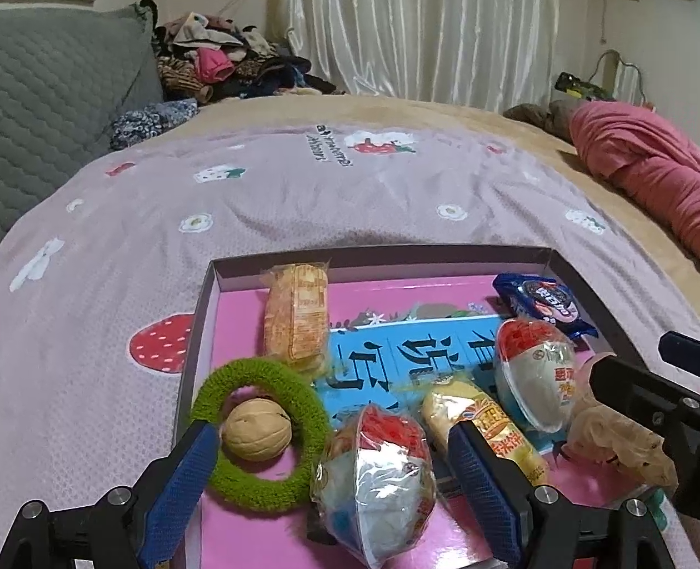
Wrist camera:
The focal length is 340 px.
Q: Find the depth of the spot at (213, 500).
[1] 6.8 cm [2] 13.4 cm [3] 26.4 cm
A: [2]
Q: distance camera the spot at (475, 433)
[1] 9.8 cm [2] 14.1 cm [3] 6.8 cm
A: [1]
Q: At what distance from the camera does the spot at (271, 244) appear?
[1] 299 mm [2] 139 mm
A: [1]
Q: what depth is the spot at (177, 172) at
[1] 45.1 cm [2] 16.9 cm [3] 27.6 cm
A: [1]
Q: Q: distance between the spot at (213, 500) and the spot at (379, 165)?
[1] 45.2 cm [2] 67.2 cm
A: [1]
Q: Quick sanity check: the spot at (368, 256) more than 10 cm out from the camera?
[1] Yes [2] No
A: [1]
